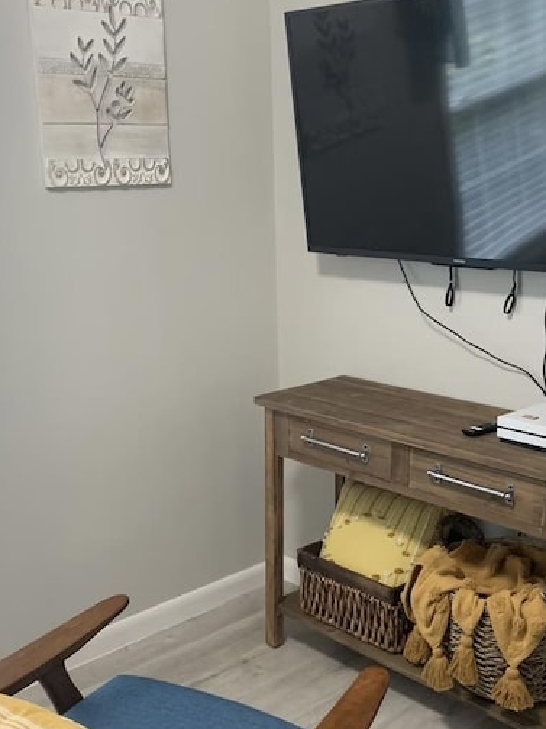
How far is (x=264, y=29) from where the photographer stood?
313 centimetres

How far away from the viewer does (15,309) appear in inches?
104

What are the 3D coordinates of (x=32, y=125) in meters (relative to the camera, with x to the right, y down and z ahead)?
(-0.62, -0.61, 2.62)

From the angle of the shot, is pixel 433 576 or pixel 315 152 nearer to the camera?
pixel 433 576

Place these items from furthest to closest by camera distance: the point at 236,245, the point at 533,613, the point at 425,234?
1. the point at 236,245
2. the point at 425,234
3. the point at 533,613

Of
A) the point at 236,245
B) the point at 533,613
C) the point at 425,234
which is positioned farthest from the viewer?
the point at 236,245

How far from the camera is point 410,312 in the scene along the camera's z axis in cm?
288

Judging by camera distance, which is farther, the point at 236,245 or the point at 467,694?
the point at 236,245

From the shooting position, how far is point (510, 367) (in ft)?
8.70

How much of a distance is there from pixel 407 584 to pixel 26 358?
118 cm

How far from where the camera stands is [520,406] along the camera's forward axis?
265 centimetres

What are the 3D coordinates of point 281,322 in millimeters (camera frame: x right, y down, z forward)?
(30, -136, 3298)

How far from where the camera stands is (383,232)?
2755mm

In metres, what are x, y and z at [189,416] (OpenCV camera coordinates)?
(-0.26, 0.16, 3.09)

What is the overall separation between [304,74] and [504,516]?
4.46 feet

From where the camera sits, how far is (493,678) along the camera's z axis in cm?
230

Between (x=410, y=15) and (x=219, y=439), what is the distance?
139cm

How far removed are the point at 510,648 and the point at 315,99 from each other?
5.15 ft

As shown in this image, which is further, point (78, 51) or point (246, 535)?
point (246, 535)

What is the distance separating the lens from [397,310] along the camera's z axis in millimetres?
2920

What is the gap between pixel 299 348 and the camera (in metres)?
3.26

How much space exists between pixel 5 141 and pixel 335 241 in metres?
0.94

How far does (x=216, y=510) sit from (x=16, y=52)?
148cm
